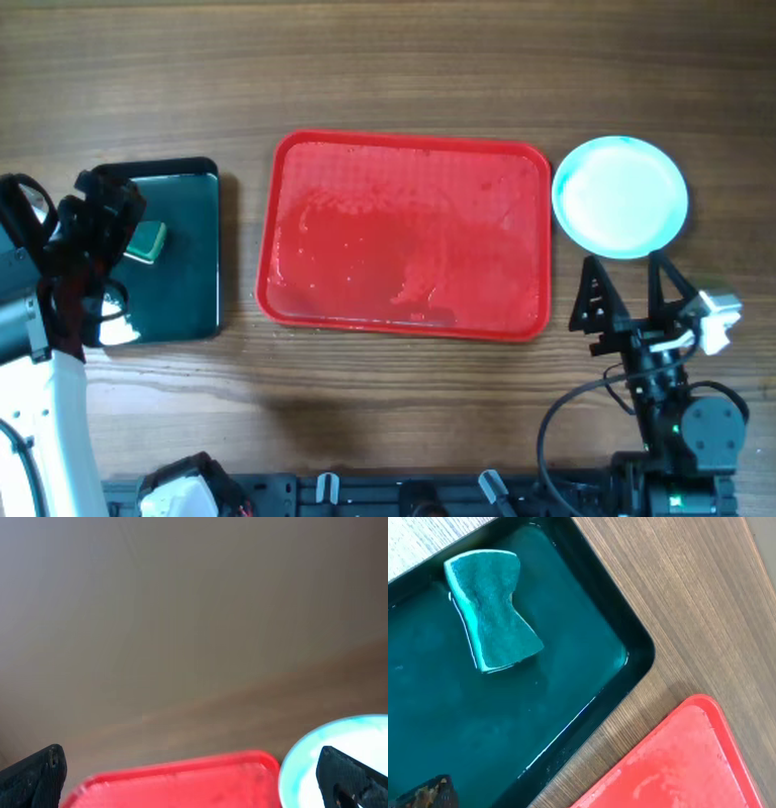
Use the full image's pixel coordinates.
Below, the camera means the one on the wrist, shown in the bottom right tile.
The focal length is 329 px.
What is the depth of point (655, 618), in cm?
38.8
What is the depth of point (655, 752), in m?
0.38
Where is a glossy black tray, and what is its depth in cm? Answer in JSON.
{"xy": [399, 716], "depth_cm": 24.4}
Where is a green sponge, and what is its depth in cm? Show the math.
Position in the image: (495, 625)
Edges: (476, 550), (509, 667)
Size in pixels = sqrt((509 - 476)^2 + (667 - 550)^2) = 122 px
Actual size: about 8.9 cm
Depth = focal length * actual size / size in pixels = 329 * 8.9 / 122 = 24.0 cm
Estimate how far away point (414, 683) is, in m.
0.25
